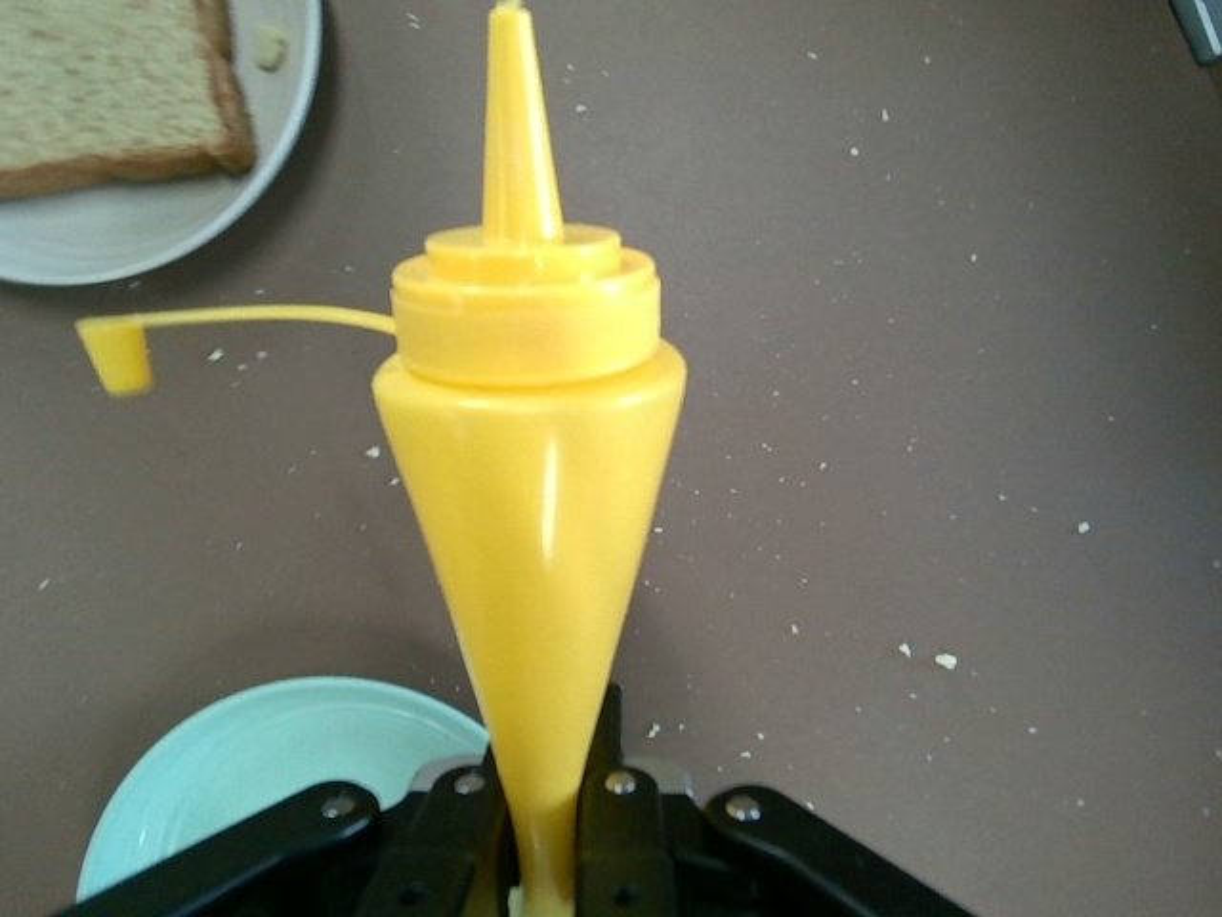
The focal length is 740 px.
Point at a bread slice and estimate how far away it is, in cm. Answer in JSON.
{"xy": [117, 86], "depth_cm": 27.4}
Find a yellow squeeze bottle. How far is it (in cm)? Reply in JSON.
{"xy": [527, 392], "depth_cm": 9.4}
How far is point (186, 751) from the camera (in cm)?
28.4
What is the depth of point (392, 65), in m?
0.29
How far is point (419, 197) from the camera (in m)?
0.30
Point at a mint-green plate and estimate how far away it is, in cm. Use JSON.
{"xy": [273, 740], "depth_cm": 29.2}
